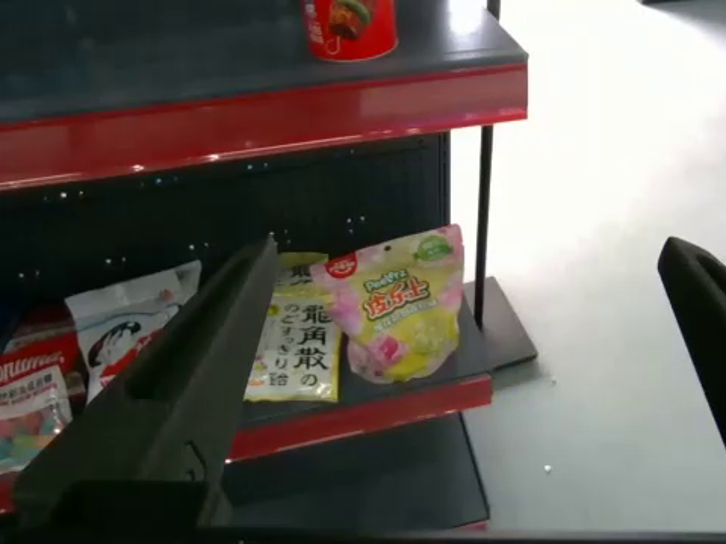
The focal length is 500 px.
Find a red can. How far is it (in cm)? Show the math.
Location: (350, 24)
Endpoints: (309, 30), (395, 30)
Size in the image = 395 - 309 = 86 px
True size ≈ 6.1 cm
Depth = focal length · true size / size in the image = 500 · 6.1 / 86 = 35.5 cm
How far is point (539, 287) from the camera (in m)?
1.551
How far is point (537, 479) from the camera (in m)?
1.163
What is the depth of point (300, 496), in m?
0.957
